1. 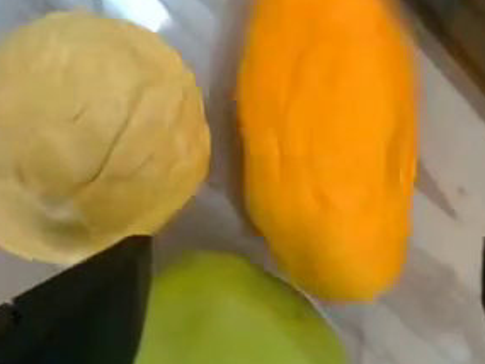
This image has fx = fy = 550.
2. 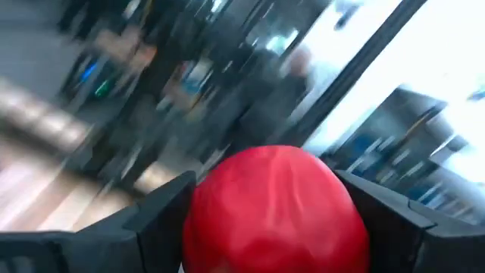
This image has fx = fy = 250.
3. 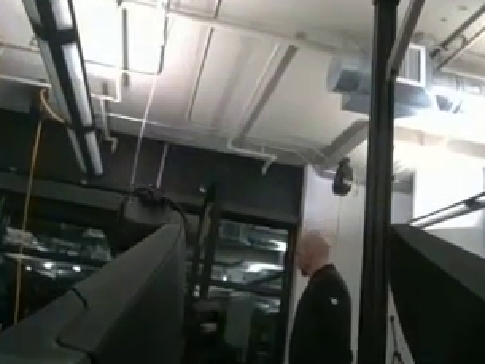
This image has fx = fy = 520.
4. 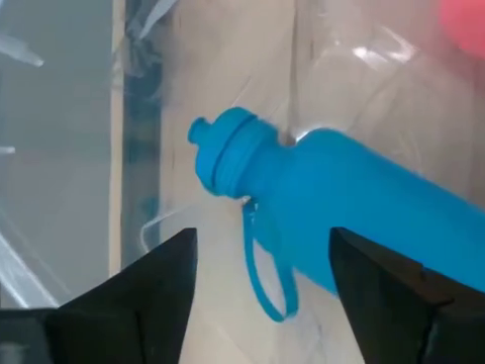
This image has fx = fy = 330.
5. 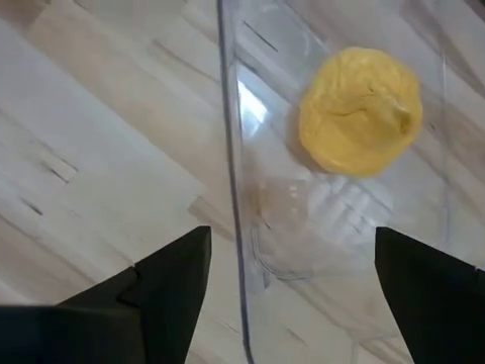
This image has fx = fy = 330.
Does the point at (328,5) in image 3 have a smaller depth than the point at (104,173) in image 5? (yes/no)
no
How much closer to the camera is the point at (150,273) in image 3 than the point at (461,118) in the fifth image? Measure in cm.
14.8 centimetres
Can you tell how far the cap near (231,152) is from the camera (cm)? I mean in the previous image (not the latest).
roughly 16.1 centimetres
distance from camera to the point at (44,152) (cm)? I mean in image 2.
roughly 54.4 centimetres
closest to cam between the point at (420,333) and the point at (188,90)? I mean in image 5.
the point at (420,333)
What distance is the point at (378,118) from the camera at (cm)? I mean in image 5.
roughly 16.0 centimetres
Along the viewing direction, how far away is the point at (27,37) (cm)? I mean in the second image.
roughly 250.2 centimetres
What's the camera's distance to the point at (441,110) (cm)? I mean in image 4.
roughly 18.7 centimetres
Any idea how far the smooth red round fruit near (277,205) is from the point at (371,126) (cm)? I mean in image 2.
roughly 437.7 centimetres
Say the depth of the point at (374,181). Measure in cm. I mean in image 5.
roughly 22.9 centimetres
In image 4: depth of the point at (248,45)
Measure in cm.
roughly 22.0 centimetres
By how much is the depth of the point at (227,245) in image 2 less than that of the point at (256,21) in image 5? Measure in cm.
15.1 centimetres
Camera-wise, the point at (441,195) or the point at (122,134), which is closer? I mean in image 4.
the point at (441,195)
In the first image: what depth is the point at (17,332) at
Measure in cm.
roughly 6.8 centimetres
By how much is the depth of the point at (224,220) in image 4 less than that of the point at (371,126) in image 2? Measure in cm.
370.7 centimetres
